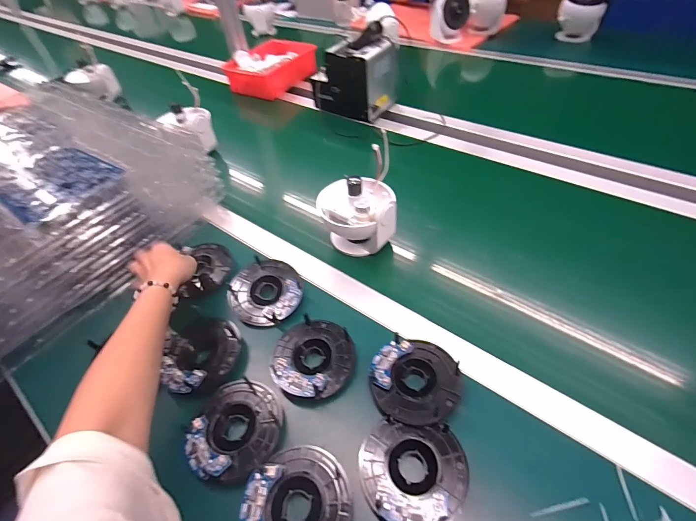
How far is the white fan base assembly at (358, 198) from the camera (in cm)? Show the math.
Edges: (382, 129), (349, 255)
Physical size ≈ 20.5 cm
Size in pixels = √((382 - 349)² + (255 - 129)²) = 130 px
Focal length ≈ 350 px
Distance = focal length · physical size / size in pixels = 350 · 20.5 / 130 = 55.2 cm
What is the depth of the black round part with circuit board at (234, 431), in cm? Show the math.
Edges: (272, 389), (198, 478)
Physical size ≈ 12.5 cm
Size in pixels = √((272 - 198)² + (478 - 389)²) = 116 px
Distance = focal length · physical size / size in pixels = 350 · 12.5 / 116 = 37.7 cm
